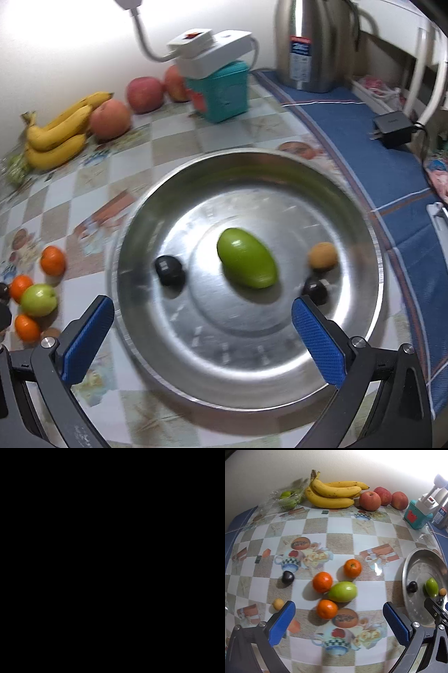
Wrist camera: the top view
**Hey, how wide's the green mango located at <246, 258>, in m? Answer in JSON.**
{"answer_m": 0.038}

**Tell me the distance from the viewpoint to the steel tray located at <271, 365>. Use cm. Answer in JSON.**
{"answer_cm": 13.9}

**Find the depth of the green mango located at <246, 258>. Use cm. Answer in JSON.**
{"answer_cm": 15.4}

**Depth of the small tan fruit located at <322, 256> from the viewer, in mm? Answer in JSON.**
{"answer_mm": 154}

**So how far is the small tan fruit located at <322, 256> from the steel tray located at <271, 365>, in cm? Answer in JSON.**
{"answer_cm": 9.8}

